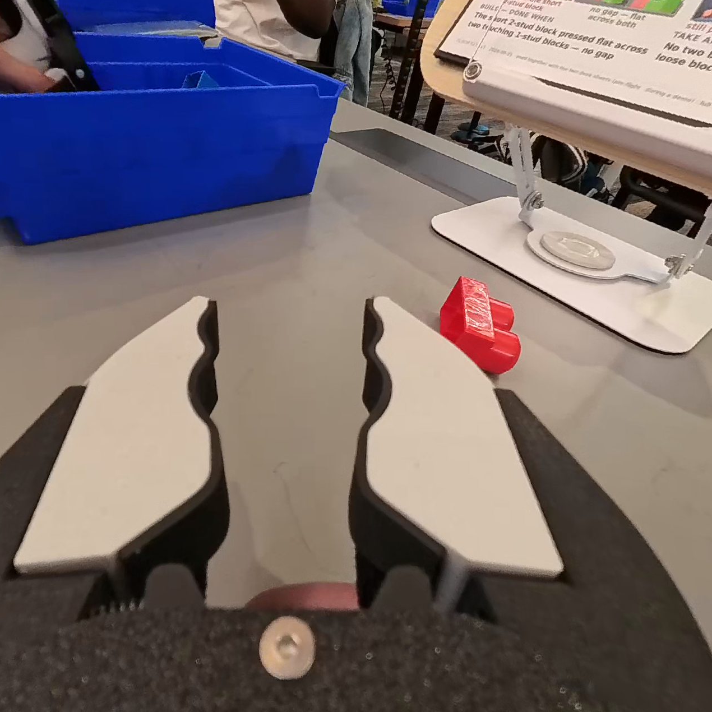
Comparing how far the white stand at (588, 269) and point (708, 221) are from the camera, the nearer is point (708, 221).
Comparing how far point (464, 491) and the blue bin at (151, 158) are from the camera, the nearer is point (464, 491).
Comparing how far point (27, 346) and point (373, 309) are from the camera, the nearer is point (373, 309).
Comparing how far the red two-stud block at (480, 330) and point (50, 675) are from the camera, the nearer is point (50, 675).
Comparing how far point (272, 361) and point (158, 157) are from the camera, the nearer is point (272, 361).
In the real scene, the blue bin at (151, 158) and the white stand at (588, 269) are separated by thirty-seven centimetres, point to point.
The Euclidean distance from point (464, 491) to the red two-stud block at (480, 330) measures twenty centimetres.
